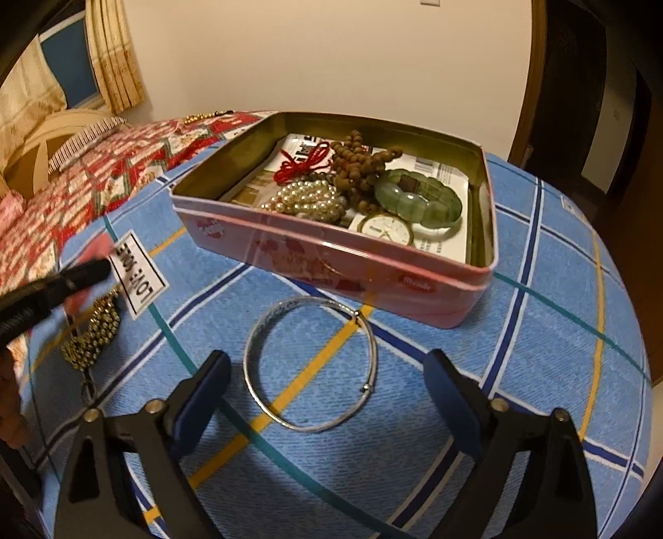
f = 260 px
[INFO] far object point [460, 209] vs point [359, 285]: Point [460, 209]
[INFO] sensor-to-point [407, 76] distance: 816mm
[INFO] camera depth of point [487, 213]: 118mm
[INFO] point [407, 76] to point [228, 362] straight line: 1269mm
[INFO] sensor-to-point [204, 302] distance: 143mm
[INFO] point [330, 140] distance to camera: 223mm
